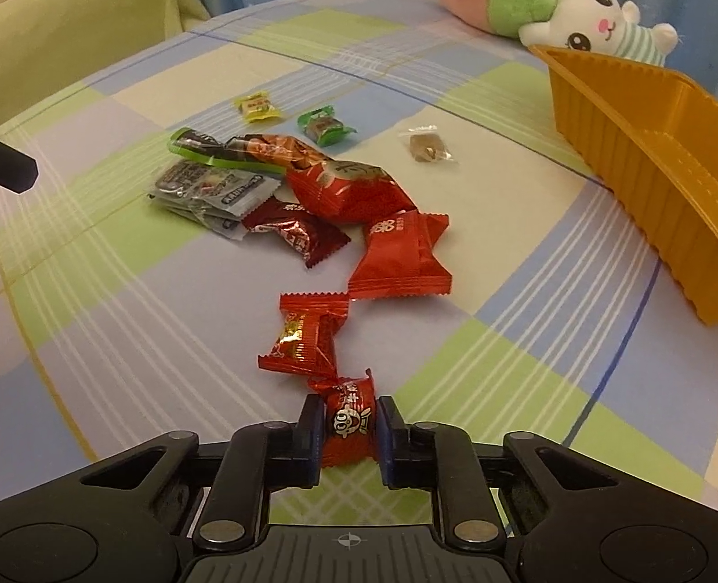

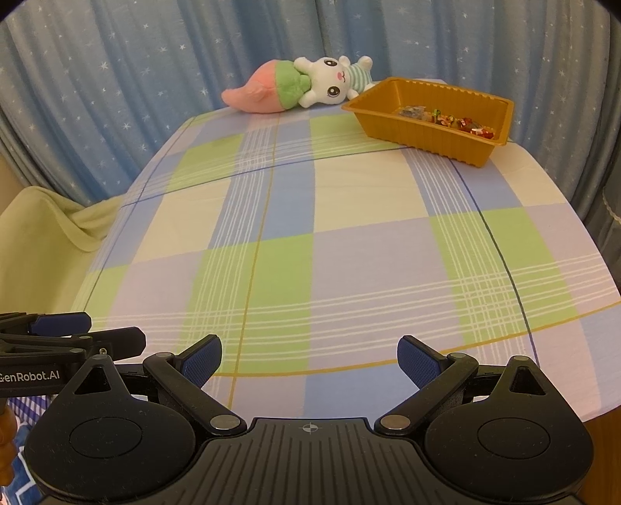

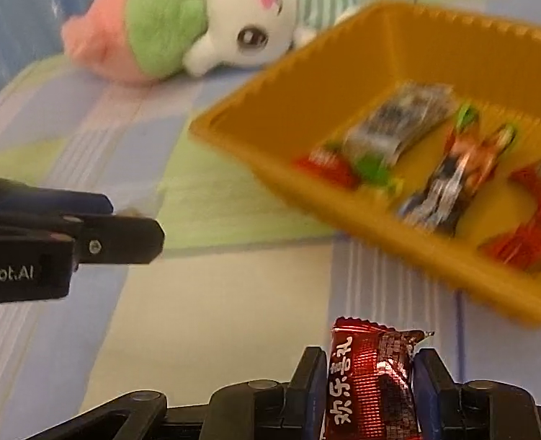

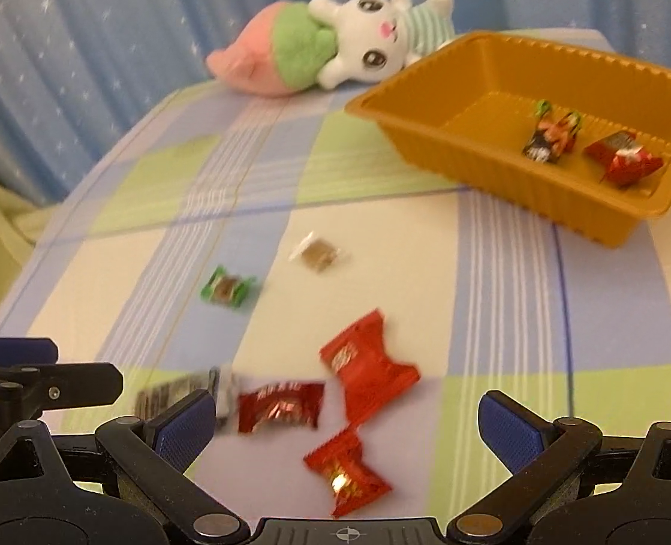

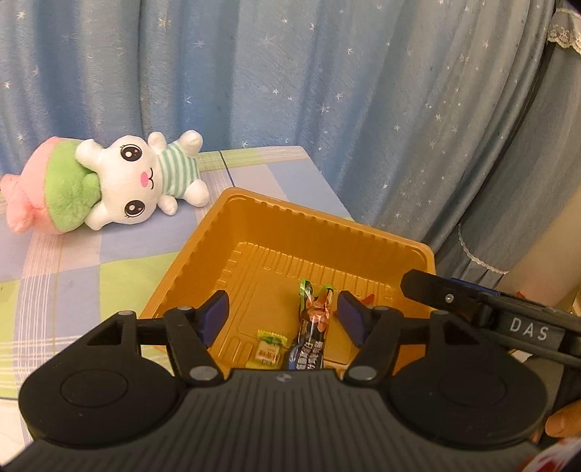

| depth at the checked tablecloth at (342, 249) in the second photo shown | 13.3 inches |
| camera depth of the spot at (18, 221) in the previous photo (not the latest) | 46.7 inches |
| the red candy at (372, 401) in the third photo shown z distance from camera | 5.2 inches |
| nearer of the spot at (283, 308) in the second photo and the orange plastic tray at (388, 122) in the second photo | the spot at (283, 308) in the second photo |
